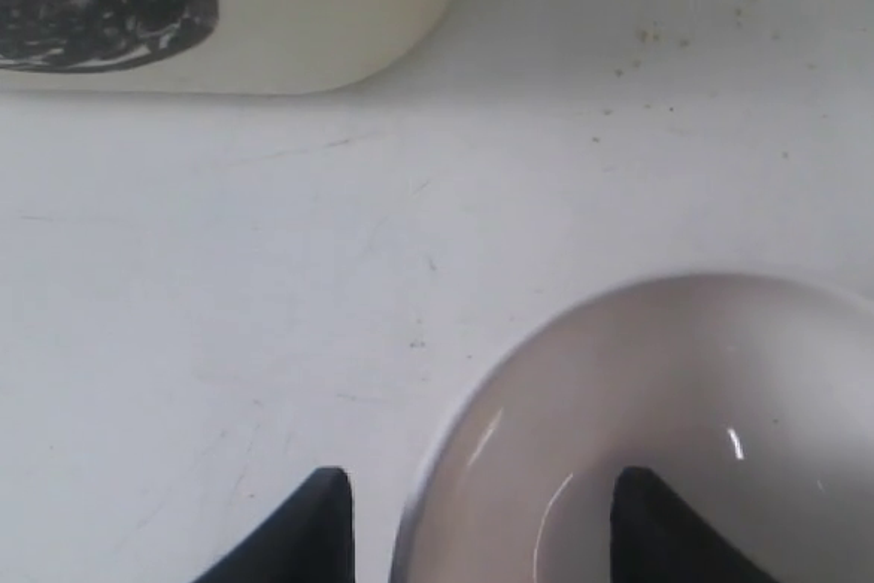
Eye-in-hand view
how far is the small white bowl at column 786, row 403 in front of gripper along the direction its pointing
(in centimeters) Tell me briefly. -> Close to 3.4 centimetres.
Quick one: lateral offset from the jaws to the small white bowl at column 786, row 403? (in centimeters) Tell me briefly. -> Looks like 6.1 centimetres right.
How far should the fingers shift up or down, in the wrist frame, to be in line with the small white bowl at column 786, row 403? (in centimeters) Tell me briefly. -> About 0.4 centimetres up.
